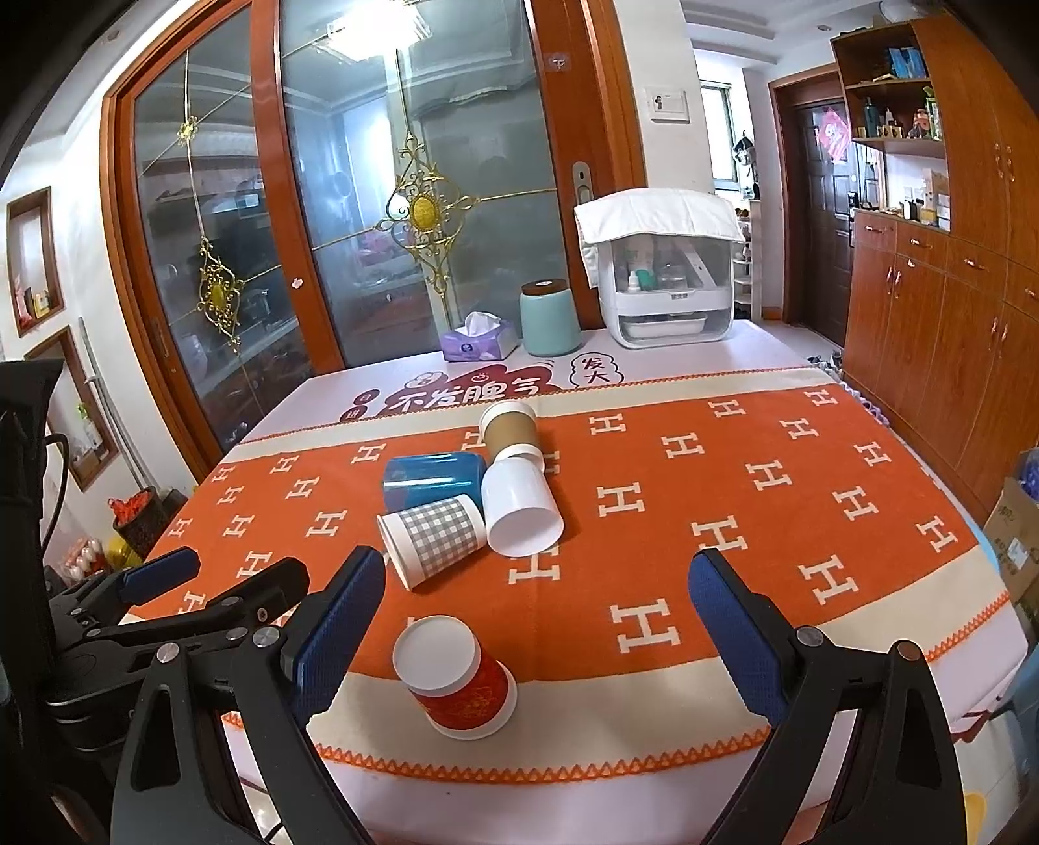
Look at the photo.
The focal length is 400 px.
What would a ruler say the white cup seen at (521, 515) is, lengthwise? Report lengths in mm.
~98 millimetres.
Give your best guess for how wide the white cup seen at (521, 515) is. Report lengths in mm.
~63 millimetres.
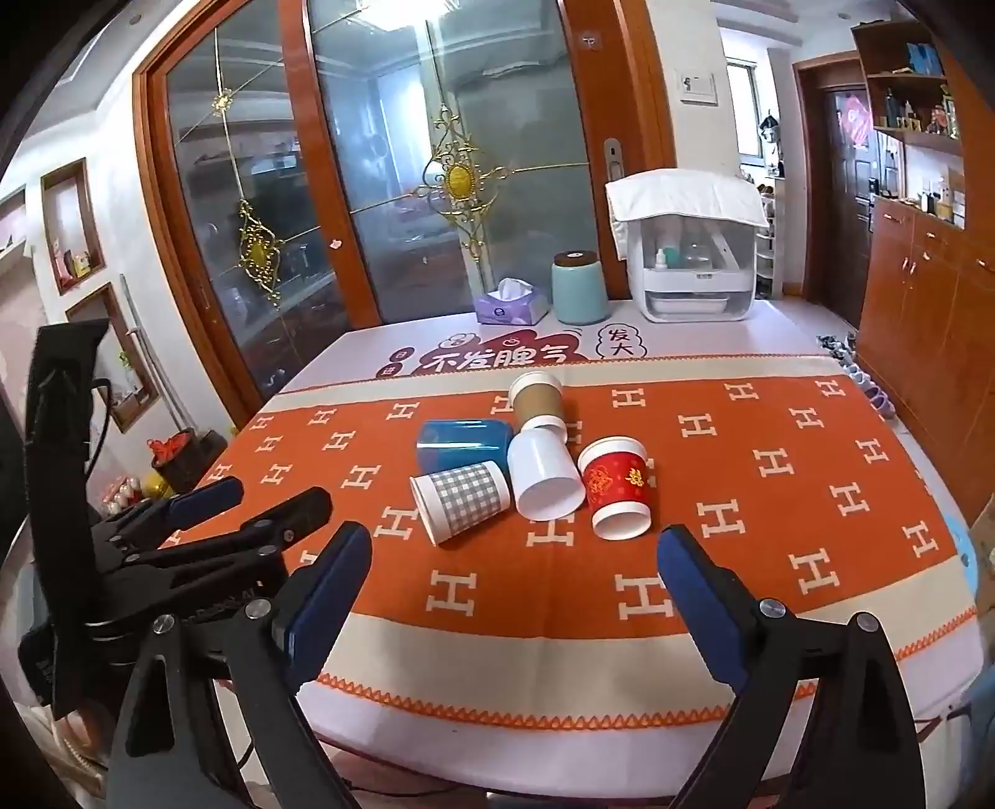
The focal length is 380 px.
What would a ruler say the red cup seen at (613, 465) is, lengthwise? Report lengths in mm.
~98 millimetres.
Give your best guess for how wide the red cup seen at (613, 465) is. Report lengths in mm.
~59 millimetres.
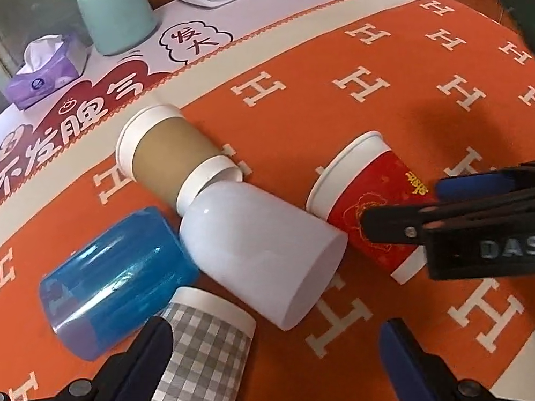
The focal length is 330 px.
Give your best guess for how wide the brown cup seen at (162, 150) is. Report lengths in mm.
~55 millimetres.
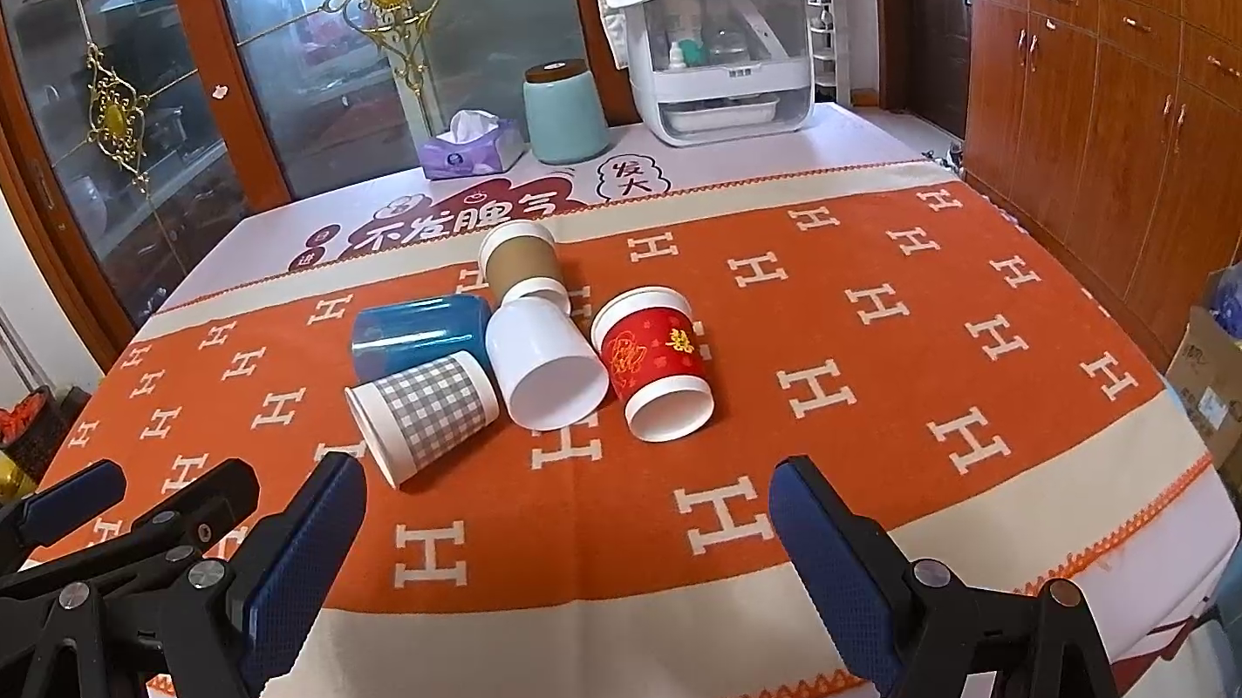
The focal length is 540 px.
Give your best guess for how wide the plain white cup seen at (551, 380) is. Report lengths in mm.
~63 millimetres.
